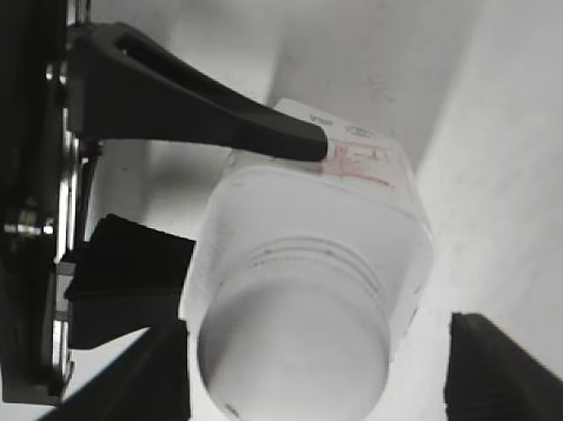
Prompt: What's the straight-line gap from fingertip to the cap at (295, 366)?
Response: approx. 0.6cm

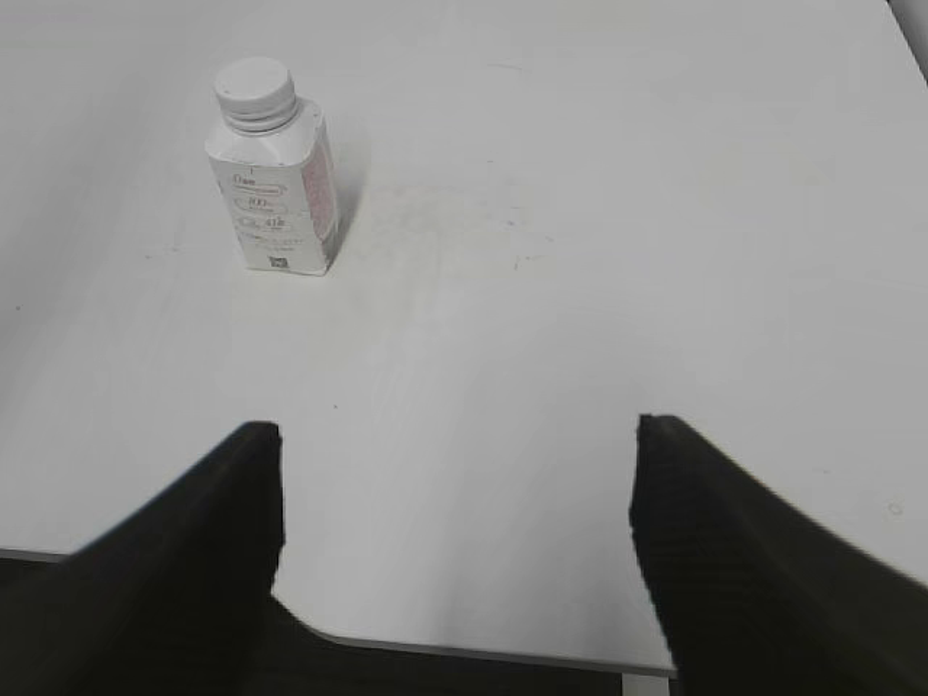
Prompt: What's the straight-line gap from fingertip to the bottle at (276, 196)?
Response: approx. 30.4cm

